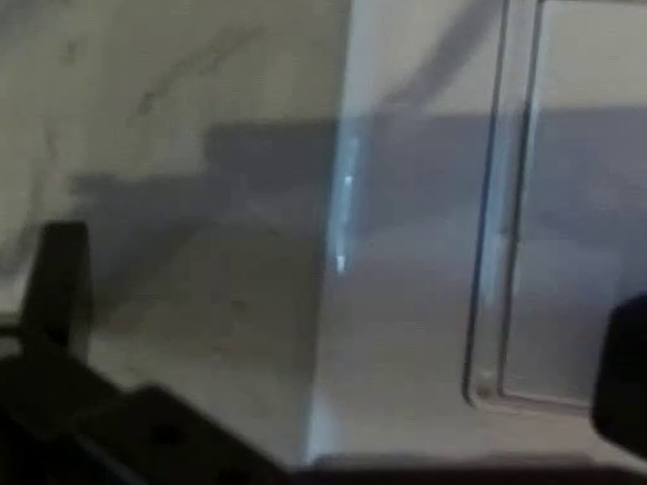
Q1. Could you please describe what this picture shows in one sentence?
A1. Dark gripper parts are seen at the edges of a blurry close-up of a pale, faintly streaked surface and a smooth, whitish object with a rounded rectangular outline, with shadows falling across both.

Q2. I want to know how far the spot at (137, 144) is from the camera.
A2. 16 centimetres

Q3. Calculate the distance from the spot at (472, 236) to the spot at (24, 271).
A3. 8 centimetres

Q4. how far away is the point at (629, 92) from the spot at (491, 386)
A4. 5 centimetres

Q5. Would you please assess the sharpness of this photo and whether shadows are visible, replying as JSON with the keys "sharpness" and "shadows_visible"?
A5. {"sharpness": "blurry", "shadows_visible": true}

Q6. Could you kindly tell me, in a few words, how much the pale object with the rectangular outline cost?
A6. Sorry, the photo can't show that.

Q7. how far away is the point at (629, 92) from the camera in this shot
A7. 15 centimetres

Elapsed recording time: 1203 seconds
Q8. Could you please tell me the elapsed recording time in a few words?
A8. 1203 seconds

